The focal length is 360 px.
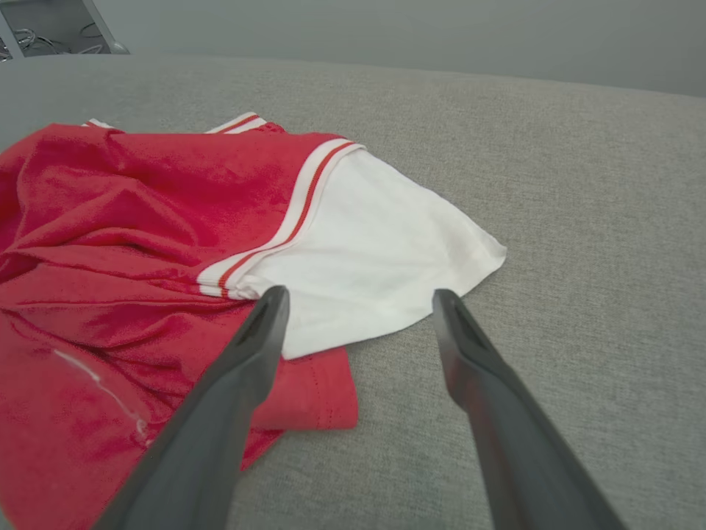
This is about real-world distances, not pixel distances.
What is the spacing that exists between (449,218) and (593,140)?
14.5 cm

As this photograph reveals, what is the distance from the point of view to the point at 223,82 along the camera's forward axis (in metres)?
0.34

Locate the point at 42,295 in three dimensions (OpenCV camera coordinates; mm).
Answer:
(-141, 14, 157)

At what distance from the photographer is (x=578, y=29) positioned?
432 millimetres

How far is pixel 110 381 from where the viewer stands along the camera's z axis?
148mm

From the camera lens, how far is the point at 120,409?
0.14 m

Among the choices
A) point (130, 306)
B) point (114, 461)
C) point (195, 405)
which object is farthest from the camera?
point (130, 306)

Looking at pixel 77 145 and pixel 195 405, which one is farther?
pixel 77 145

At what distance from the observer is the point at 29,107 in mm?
344

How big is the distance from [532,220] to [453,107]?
0.13 m

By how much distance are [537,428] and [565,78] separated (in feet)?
1.83

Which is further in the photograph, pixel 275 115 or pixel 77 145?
pixel 275 115

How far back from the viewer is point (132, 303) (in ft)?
0.51

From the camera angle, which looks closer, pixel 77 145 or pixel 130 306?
pixel 130 306

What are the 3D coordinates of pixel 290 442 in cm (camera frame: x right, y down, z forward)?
(-2.8, 8.1, 16.2)

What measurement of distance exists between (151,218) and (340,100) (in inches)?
7.35

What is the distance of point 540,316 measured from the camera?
18.5 cm

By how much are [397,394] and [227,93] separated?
0.30 meters

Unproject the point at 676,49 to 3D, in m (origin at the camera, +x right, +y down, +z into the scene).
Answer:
(0.384, -0.256, 0.413)

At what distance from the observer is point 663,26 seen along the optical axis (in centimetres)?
40.0

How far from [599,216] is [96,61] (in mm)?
525

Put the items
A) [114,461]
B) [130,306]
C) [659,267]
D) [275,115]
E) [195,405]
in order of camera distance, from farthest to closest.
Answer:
[275,115] → [659,267] → [130,306] → [114,461] → [195,405]

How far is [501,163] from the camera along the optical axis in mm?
248
